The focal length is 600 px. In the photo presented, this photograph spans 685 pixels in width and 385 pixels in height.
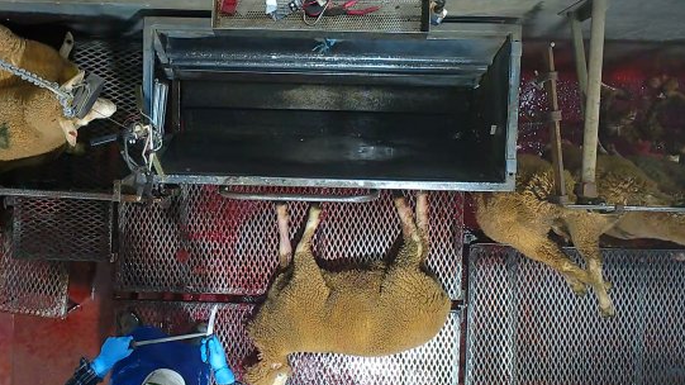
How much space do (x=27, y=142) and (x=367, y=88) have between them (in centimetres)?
214

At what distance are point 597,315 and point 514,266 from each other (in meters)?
0.68

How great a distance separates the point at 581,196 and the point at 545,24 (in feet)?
3.44

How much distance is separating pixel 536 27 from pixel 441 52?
1.90 ft

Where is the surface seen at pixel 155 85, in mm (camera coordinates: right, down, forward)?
(-1056, -603, 3309)

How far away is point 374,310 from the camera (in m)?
3.83

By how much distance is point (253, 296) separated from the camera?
4.22 meters

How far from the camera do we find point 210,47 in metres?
3.56

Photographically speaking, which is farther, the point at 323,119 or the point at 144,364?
the point at 323,119

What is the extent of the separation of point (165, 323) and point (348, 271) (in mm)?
1380

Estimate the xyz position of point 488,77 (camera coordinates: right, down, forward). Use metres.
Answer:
(0.88, -0.69, 3.78)

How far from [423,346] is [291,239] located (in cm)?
121

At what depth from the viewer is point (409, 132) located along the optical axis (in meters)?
4.03

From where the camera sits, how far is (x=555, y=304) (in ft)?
14.4

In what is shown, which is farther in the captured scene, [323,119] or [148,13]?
[323,119]

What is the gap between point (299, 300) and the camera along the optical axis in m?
3.85

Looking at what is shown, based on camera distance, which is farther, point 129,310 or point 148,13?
point 129,310

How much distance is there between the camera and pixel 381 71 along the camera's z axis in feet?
12.6

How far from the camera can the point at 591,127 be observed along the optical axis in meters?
3.35

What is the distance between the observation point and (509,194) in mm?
3783

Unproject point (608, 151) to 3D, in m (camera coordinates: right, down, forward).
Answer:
(1.81, -0.27, 4.31)
